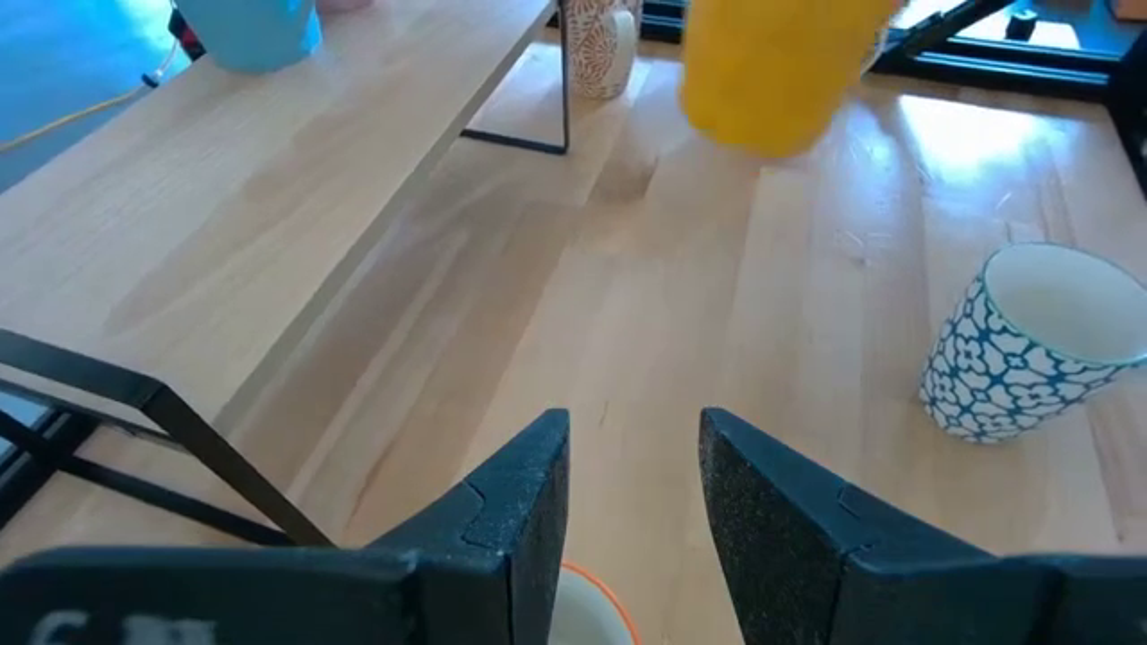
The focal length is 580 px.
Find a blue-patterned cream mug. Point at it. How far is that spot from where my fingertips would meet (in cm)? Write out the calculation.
Where the fingertips would meet: pixel (632, 430), depth ≈ 11.0 cm
Blue-patterned cream mug: pixel (1049, 307), depth ≈ 32.9 cm
Ahead = object depth - fingertip depth = 32.9 - 11.0 = 21.9 cm
Right of the fingertips ≈ 26.0 cm
Down from the fingertips ≈ -3.1 cm
Total distance = sqrt(ahead^2 + right^2 + down^2) = sqrt(21.9^2 + 26.0^2 + (-3.1)^2) = 34.1 cm
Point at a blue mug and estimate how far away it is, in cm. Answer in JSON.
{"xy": [260, 34], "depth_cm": 35.3}
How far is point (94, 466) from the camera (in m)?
0.360
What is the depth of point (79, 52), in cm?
246.4
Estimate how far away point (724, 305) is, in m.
0.439
